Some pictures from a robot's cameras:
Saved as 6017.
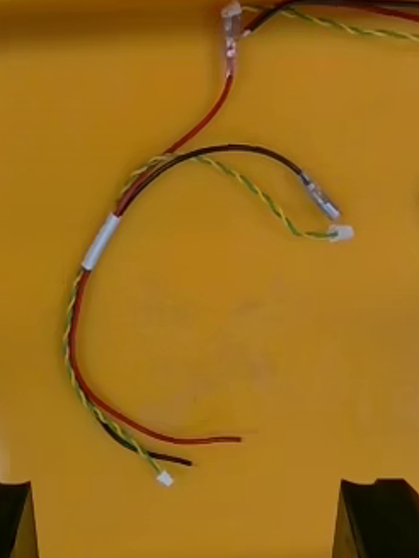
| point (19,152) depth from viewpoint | 231 millimeters |
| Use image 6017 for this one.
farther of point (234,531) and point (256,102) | Point (234,531) |
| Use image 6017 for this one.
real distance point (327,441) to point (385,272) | 74 millimeters |
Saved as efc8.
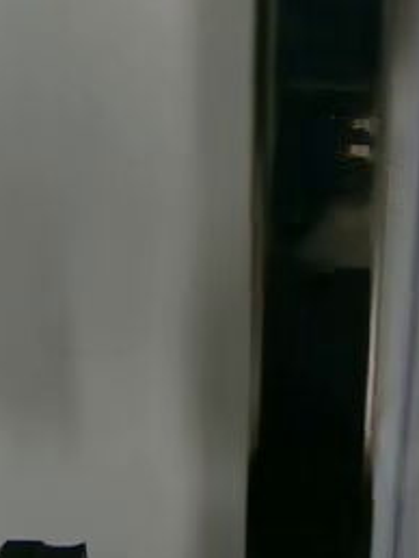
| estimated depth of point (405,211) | 76 millimeters |
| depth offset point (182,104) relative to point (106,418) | -20 millimeters |
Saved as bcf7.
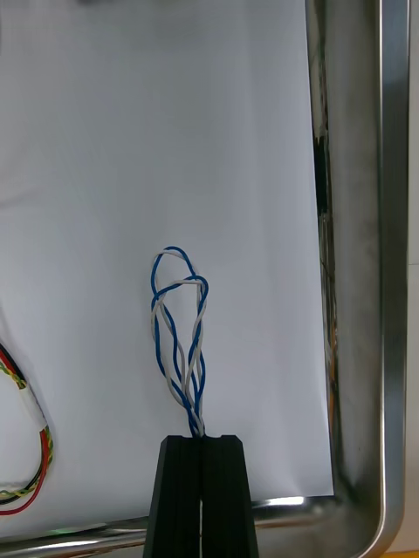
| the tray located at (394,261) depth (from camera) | 128 millimeters |
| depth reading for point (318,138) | 144 millimeters |
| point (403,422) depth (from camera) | 144 millimeters |
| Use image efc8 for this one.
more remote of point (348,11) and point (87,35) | Point (87,35) |
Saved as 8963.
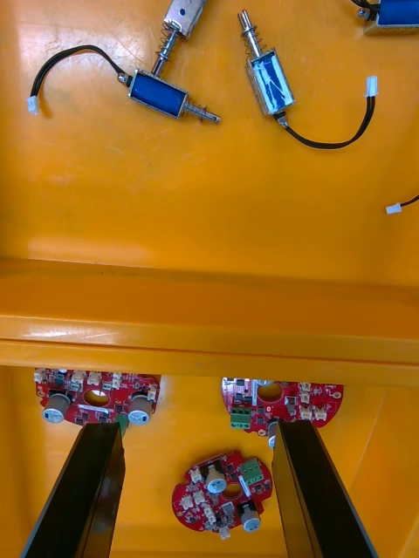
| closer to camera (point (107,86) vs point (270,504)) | Point (107,86) |
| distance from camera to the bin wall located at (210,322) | 182 millimeters |
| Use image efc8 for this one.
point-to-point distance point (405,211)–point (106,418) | 62 millimeters |
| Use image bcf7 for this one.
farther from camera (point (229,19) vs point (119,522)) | Point (119,522) |
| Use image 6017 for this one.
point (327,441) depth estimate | 283 millimeters |
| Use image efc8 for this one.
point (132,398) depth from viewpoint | 121 millimeters |
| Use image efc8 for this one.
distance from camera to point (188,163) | 106 millimeters |
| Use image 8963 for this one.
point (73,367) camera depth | 184 millimeters |
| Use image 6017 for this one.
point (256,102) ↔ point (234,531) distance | 179 millimeters |
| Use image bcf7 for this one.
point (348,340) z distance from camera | 153 millimeters |
